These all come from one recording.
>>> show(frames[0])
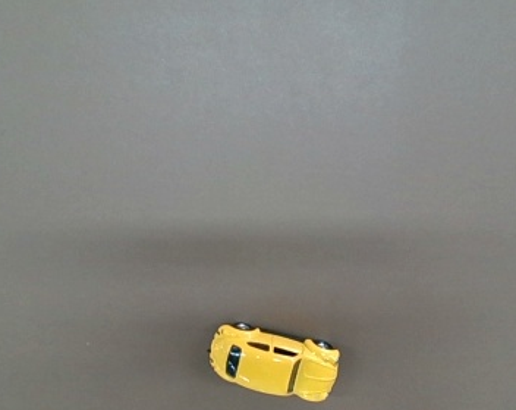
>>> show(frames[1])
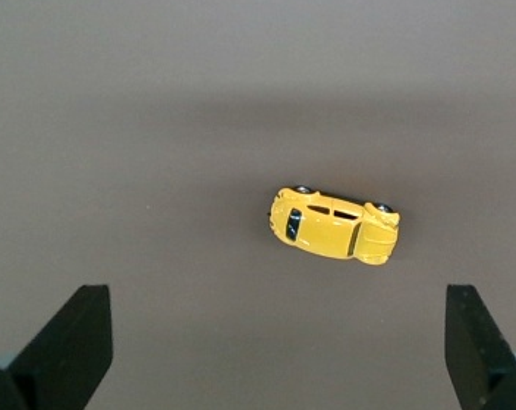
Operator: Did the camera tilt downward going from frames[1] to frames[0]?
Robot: no
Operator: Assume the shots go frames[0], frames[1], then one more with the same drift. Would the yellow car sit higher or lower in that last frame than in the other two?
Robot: higher
